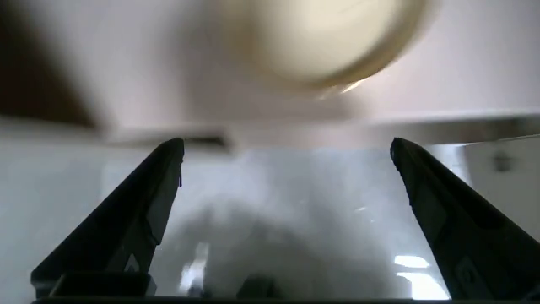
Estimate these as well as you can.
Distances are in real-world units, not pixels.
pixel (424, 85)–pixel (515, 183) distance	22 cm
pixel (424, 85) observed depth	19 cm
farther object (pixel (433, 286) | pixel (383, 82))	pixel (433, 286)
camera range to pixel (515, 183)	31 cm
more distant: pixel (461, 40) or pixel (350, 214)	pixel (350, 214)
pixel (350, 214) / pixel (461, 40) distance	46 cm
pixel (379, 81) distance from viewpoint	20 cm
